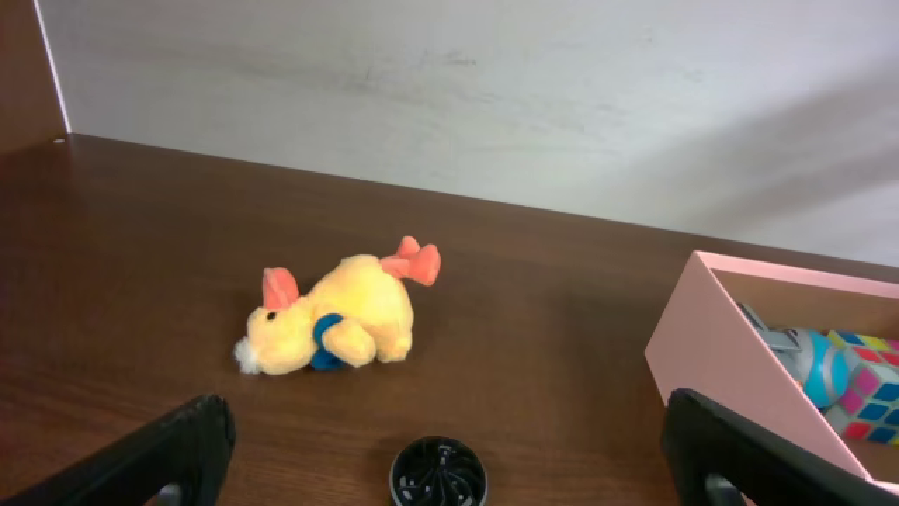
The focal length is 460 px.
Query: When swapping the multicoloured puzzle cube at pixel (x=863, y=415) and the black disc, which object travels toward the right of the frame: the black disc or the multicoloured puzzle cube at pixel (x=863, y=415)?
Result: The black disc.
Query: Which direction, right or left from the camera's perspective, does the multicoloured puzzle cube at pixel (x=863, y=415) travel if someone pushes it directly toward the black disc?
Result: Left.
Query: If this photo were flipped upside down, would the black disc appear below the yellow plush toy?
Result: No.
